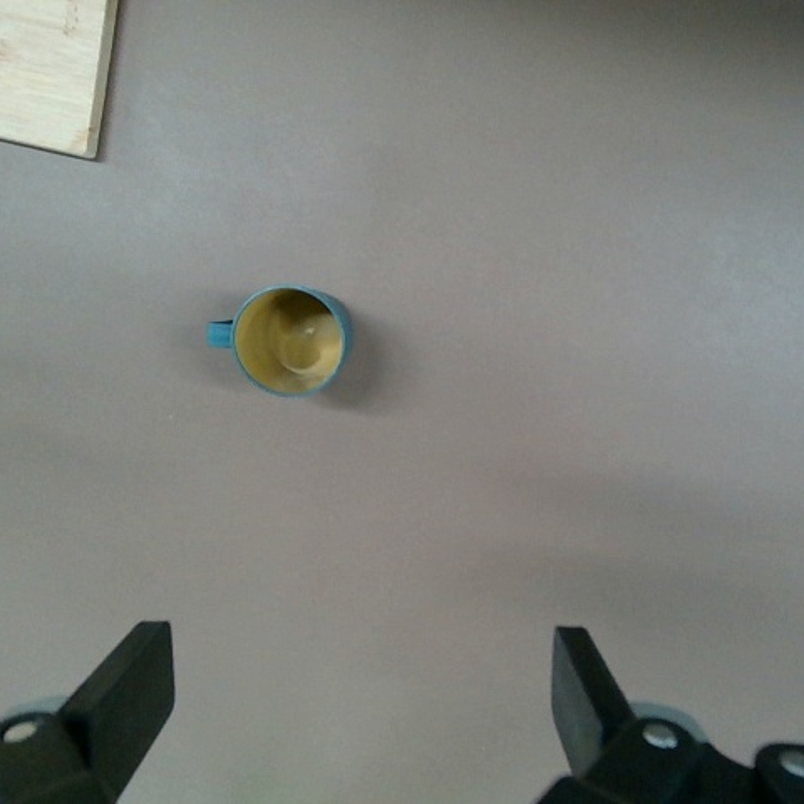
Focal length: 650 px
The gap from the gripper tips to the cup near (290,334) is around 16.6 inches.
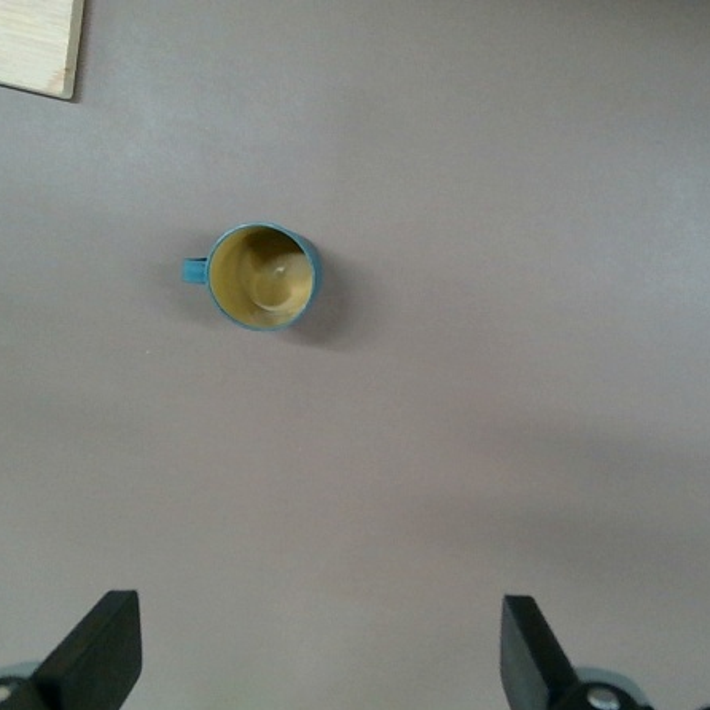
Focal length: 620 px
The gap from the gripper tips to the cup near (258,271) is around 16.8 inches.
